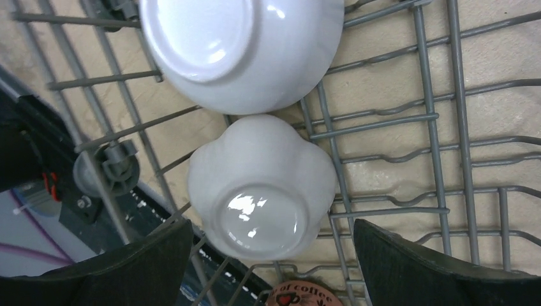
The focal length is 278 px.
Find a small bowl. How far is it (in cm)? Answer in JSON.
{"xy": [261, 192], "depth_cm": 15.1}
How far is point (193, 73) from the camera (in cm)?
13.1
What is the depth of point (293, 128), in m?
0.187
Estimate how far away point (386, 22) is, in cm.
14.6
